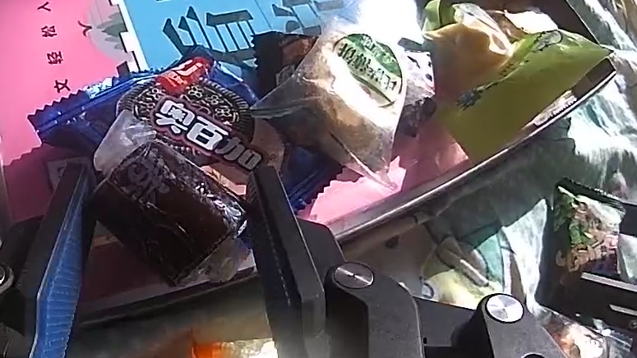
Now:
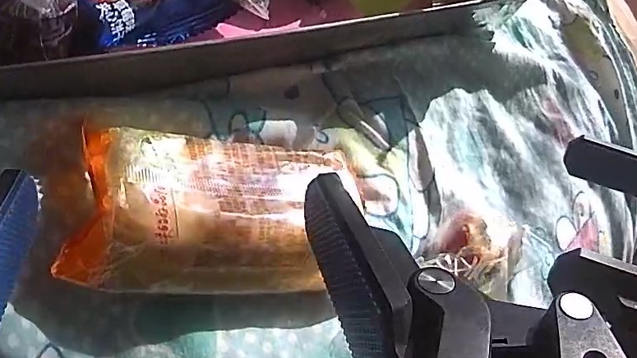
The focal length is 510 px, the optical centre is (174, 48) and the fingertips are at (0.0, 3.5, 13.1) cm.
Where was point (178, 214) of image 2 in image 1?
out of view
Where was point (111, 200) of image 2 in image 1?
out of view
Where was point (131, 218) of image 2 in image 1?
out of view
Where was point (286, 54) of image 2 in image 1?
[396, 217]
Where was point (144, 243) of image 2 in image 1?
out of view
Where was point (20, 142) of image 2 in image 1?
out of view
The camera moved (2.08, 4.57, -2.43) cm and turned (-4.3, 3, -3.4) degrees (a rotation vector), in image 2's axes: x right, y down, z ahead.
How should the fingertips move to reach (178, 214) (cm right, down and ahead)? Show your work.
Match in image 1: out of view, so can't triangulate
Depth ≈ 12.8 cm
Right of the camera = (x - centre x) × depth / focal length = (178 - 174) × 12.8 / 510 = 0.1 cm
Down from the camera = (y - centre y) × depth / focal length = (214 - 48) × 12.8 / 510 = 4.2 cm
Offset = (right, down, depth) - fingertips = (0.1, 4.2, 12.8) - (0.0, 3.5, 13.1) = (0.1, 0.7, -0.3) cm
Between the fingers? yes
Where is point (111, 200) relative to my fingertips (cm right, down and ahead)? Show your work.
Match in image 1: out of view, so can't triangulate
Depth ≈ 12.5 cm
Right of the camera ≈ -1.6 cm
Down from the camera ≈ 3.9 cm
Offset = (right, down, depth) - fingertips = (-1.6, 3.9, 12.5) - (0.0, 3.5, 13.1) = (-1.6, 0.4, -0.6) cm
Between the fingers? yes
